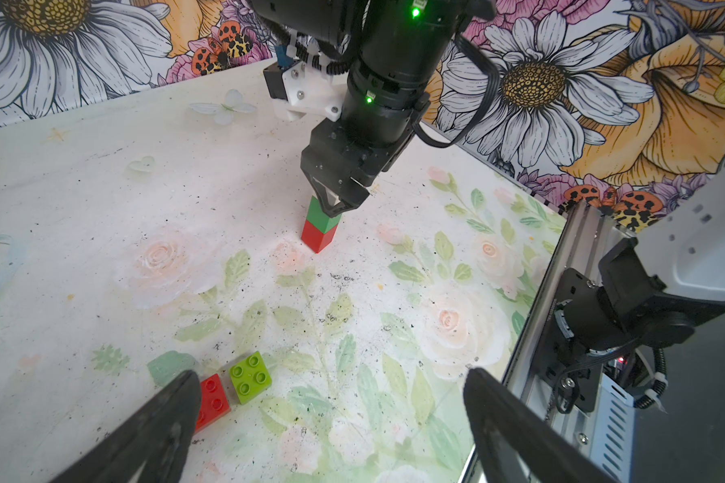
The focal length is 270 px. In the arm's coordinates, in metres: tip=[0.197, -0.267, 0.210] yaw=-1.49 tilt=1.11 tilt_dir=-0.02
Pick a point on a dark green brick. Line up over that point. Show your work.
Dark green brick: at (318, 218)
Going straight down, the gripper lands at: (298, 422)
Gap right in the image: about 0.007 m
Gap up in the image: about 0.196 m
Image right, in the arm's axes = (cos(yaw), sin(yaw)) = (cos(-1.49), sin(-1.49)) = (0.081, -0.997)
Image up, in the arm's axes = (-sin(yaw), cos(yaw)) = (0.997, 0.081)
Move = gap right * image right + gap up * image up = 0.007 * (0.081, -0.997) + 0.196 * (0.997, 0.081) = (0.196, 0.009) m
Goal = tip + move = (0.197, -0.267) + (0.196, 0.009) = (0.393, -0.258) m
Length of the move = sqrt(0.196^2 + 0.009^2) = 0.196 m
Already lined up (within 0.02 m)? 0.196 >= 0.02, so no
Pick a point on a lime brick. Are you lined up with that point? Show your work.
Lime brick: at (251, 379)
Going straight down, the gripper lands at: (298, 422)
Gap right in the image: about -0.047 m
Gap up in the image: about 0.031 m
Image right, in the arm's axes = (cos(yaw), sin(yaw)) = (cos(-1.49), sin(-1.49)) = (0.081, -0.997)
Image up, in the arm's axes = (-sin(yaw), cos(yaw)) = (0.997, 0.081)
Move = gap right * image right + gap up * image up = -0.047 * (0.081, -0.997) + 0.031 * (0.997, 0.081) = (0.027, 0.049) m
Goal = tip + move = (0.197, -0.267) + (0.027, 0.049) = (0.224, -0.218) m
Length of the move = sqrt(0.027^2 + 0.049^2) = 0.056 m
Lined up (within 0.02 m)? 0.056 >= 0.02, so no
